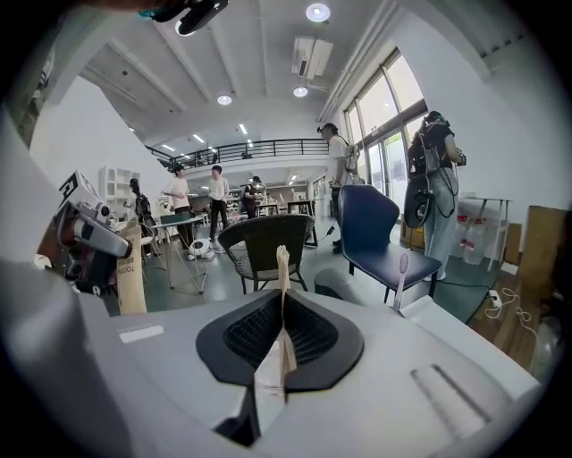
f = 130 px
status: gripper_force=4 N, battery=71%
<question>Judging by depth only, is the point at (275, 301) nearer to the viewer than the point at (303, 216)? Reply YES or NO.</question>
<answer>YES.</answer>
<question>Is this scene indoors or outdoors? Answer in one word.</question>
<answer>Indoors</answer>
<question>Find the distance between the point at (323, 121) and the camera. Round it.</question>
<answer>Roughly 513 centimeters.</answer>
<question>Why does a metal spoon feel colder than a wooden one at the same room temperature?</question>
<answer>Metal conducts heat away from your hand faster than wood does.</answer>
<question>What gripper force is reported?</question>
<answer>The reported gripper force is 4 N.</answer>
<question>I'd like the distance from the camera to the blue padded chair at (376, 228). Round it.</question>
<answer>Roughly 73 centimeters.</answer>
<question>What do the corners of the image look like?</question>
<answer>Dark, with a rounded fisheye border.</answer>
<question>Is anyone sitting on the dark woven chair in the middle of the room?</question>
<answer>No, it's empty.</answer>
